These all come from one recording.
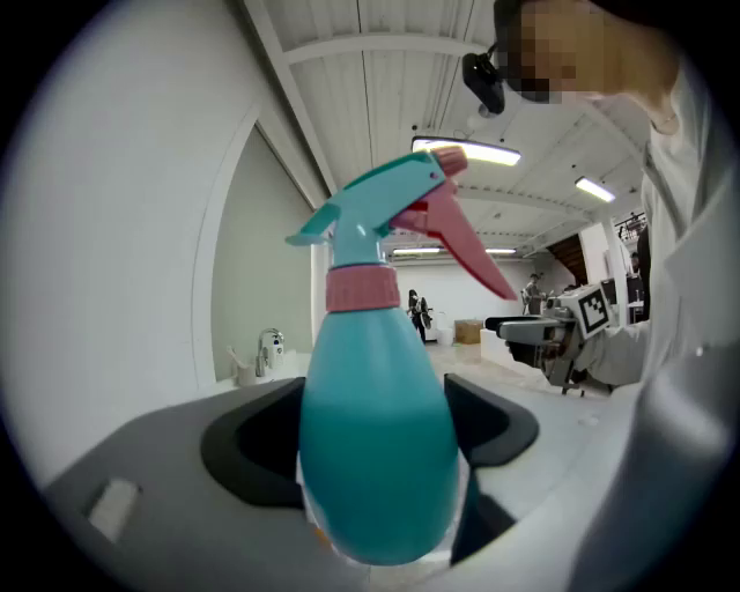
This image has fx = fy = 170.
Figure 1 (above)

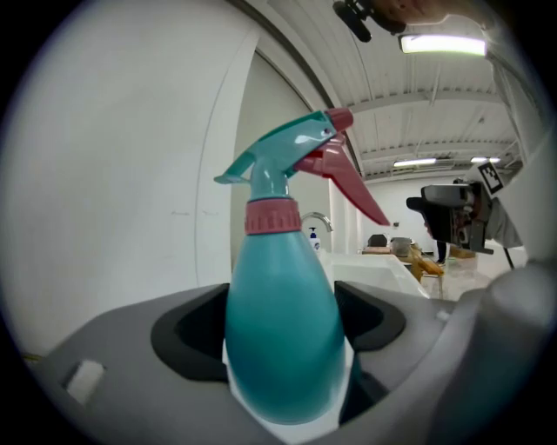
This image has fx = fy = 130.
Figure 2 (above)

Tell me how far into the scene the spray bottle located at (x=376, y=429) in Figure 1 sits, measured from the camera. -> 0.053 m
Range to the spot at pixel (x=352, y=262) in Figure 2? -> 0.692 m
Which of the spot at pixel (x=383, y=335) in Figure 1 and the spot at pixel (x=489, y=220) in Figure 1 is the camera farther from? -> The spot at pixel (x=489, y=220) in Figure 1
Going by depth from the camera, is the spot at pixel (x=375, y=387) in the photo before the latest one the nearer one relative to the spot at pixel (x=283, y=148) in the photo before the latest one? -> Yes
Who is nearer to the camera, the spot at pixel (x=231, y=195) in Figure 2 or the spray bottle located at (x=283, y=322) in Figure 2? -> The spray bottle located at (x=283, y=322) in Figure 2
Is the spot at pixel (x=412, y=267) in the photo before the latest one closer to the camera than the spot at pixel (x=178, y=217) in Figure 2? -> No
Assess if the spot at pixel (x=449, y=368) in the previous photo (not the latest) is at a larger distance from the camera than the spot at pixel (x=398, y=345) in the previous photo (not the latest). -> Yes
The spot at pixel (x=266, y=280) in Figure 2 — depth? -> 0.063 m
